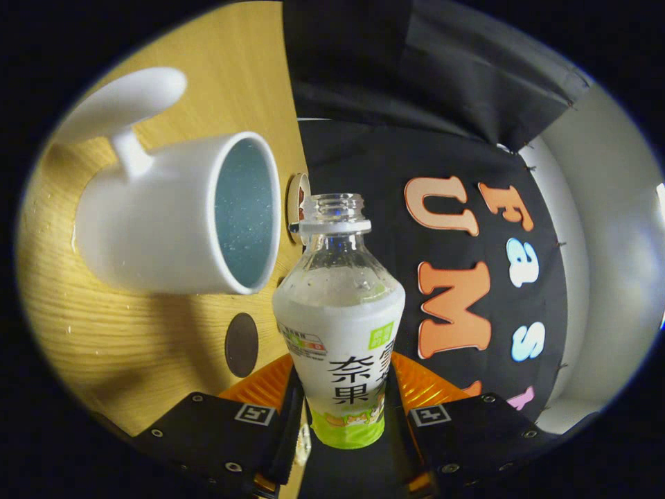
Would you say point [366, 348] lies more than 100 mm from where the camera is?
no
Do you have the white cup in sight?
yes
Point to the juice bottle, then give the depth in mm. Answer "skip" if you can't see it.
[341, 326], 74 mm
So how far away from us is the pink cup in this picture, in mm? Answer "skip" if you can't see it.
skip
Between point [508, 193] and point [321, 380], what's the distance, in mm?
1224
